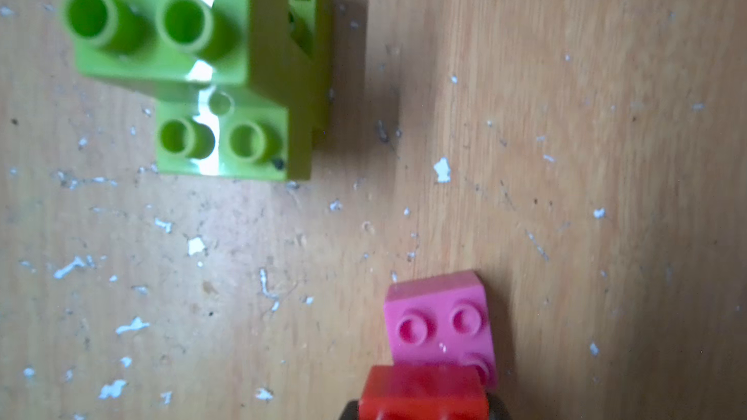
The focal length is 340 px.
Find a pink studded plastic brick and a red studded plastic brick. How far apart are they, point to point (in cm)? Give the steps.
Pink studded plastic brick: at (438, 326), depth: about 9.9 cm
Red studded plastic brick: at (421, 405), depth: about 7.8 cm
Offset across the image: about 1.2 cm
Depth offset = 9.9 - 7.8 = 2.1 cm
Total distance = sqrt(offset across the image^2 + depth offset^2) = sqrt(1.2^2 + 2.1^2) = 2.4 cm
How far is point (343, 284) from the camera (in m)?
0.125
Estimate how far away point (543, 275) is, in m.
0.125
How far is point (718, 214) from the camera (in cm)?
12.3
